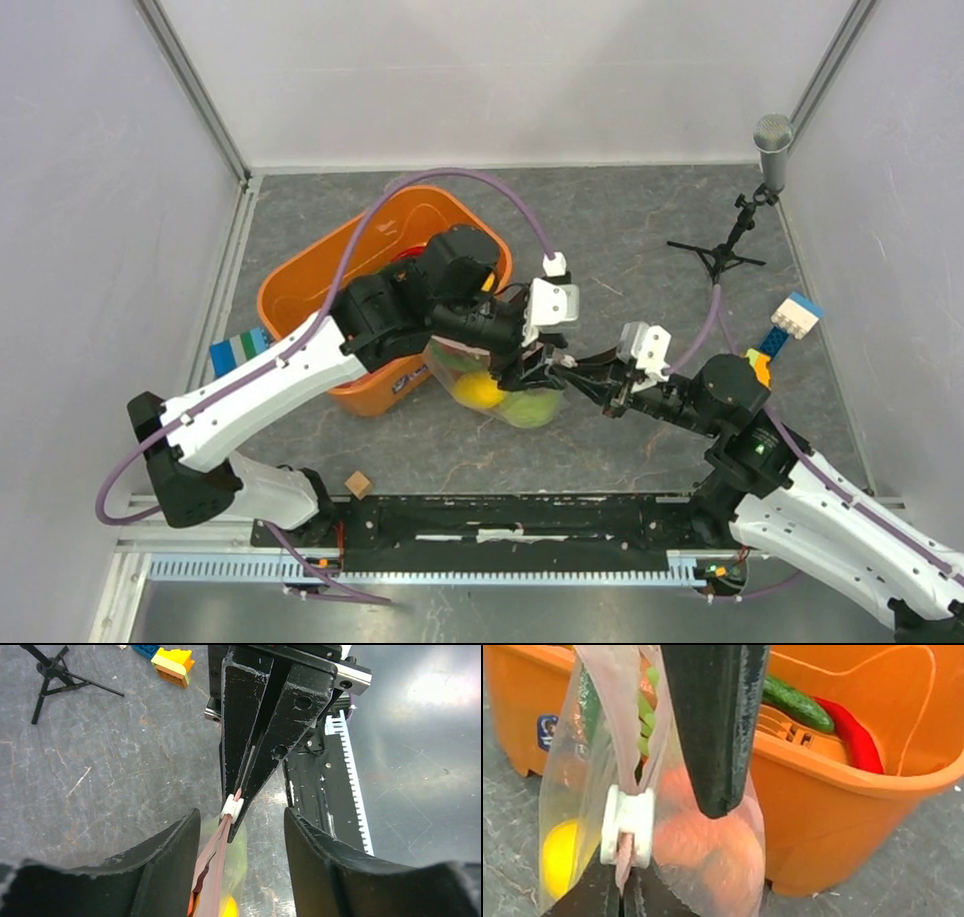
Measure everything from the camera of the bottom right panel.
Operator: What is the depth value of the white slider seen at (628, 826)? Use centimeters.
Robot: The camera is 11.6 centimeters from the white slider seen at (628, 826).
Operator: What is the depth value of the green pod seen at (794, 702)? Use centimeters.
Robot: The camera is 58.1 centimeters from the green pod seen at (794, 702).
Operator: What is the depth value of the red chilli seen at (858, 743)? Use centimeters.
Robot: The camera is 55.5 centimeters from the red chilli seen at (858, 743).
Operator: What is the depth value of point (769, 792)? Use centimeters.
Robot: The camera is 37.3 centimeters from point (769, 792).
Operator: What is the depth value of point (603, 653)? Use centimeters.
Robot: The camera is 14.8 centimeters from point (603, 653).
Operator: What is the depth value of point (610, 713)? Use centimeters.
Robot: The camera is 14.0 centimeters from point (610, 713).
